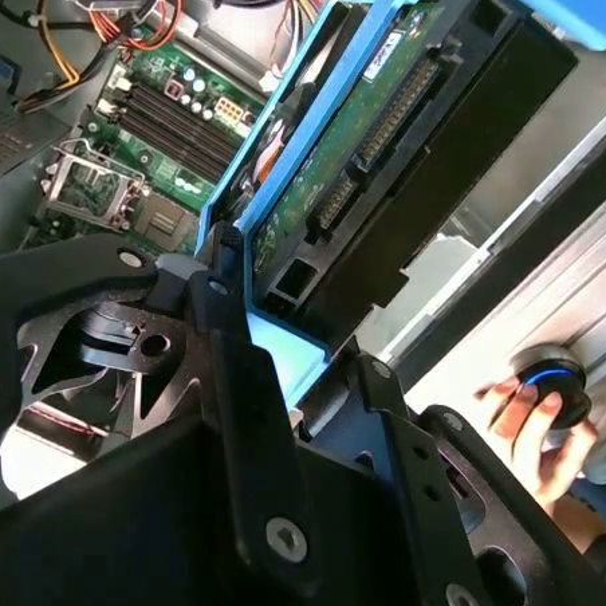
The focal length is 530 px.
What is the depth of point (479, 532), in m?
0.104
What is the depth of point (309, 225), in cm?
12.6
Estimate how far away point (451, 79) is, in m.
0.106
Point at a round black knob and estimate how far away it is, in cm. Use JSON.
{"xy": [549, 366], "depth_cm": 47.6}
